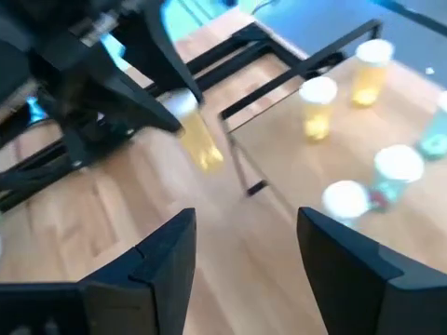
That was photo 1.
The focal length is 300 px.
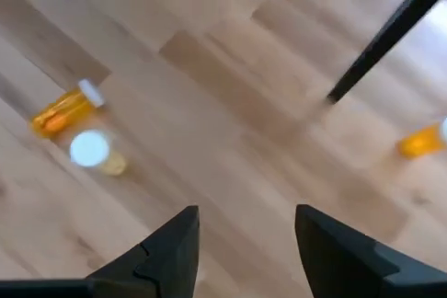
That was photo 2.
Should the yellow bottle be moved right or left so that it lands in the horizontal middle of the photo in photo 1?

left

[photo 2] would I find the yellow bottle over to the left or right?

left

